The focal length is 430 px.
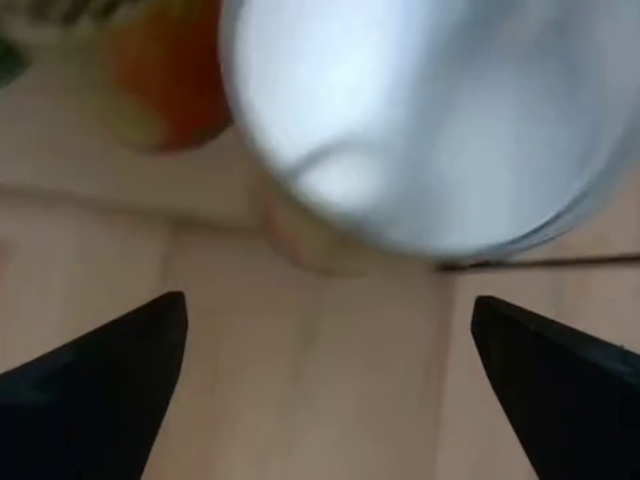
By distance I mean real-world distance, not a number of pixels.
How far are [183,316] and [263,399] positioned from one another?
10.9cm

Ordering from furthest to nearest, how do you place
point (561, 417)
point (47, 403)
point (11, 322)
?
point (11, 322) → point (561, 417) → point (47, 403)

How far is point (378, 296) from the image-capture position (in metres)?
0.21

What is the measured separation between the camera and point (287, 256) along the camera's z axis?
0.21m

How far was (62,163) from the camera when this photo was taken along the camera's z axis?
157 millimetres

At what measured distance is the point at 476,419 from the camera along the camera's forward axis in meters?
0.21

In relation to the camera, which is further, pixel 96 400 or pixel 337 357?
pixel 337 357

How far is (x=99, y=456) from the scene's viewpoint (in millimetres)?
65

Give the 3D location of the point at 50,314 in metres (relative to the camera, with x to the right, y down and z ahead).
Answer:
(-0.120, 0.033, 0.185)

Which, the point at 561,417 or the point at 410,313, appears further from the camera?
the point at 410,313

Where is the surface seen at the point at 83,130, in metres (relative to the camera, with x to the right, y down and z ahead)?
(-0.090, -0.042, 0.161)

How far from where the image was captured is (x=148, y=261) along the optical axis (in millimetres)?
196

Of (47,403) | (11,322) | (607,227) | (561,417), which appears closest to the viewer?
(47,403)

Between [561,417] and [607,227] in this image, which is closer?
[561,417]

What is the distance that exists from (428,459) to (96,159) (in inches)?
7.66

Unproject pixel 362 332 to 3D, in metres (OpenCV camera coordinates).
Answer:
(0.020, 0.044, 0.207)

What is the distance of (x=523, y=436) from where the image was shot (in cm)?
9.0

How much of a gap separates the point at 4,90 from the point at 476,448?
0.833 feet

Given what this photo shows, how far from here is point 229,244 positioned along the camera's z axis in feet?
0.67

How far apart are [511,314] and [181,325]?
7.4cm

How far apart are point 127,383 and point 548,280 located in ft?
0.70

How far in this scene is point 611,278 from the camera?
229 millimetres
